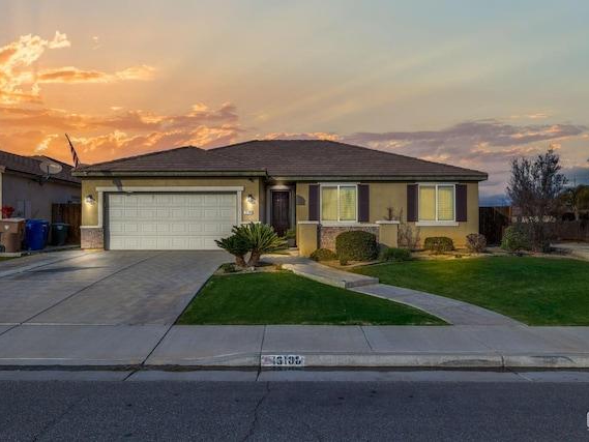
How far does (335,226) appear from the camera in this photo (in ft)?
62.8

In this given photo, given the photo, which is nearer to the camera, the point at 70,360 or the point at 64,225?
the point at 70,360

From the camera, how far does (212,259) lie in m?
16.0

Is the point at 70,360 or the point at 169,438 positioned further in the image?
the point at 70,360

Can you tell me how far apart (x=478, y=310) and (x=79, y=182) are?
942 inches

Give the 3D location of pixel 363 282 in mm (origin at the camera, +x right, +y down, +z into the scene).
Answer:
(1743, 1534, 11713)

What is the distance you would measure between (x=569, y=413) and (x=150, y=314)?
6978 mm

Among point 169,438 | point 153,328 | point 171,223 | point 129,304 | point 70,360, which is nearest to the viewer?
point 169,438

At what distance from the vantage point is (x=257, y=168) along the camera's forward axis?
18865mm

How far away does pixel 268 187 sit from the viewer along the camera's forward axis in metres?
21.4

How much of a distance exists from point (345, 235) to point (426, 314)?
746cm

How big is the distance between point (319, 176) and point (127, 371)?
13999mm

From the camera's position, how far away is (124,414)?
4752 millimetres

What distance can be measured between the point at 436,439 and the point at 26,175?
22.5m

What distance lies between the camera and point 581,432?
4374 millimetres

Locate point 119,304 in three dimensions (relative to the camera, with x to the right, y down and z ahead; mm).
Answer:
(-3620, 1735, 9669)

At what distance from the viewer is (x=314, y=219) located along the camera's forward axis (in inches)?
758

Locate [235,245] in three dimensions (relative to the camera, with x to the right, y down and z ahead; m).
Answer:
(-1.71, 0.72, 13.53)

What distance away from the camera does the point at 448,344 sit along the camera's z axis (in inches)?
281

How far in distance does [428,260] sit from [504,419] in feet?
38.7

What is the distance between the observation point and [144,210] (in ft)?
61.5

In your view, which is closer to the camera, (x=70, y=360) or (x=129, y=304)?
(x=70, y=360)

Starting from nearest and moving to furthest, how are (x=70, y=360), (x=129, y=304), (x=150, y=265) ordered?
(x=70, y=360), (x=129, y=304), (x=150, y=265)
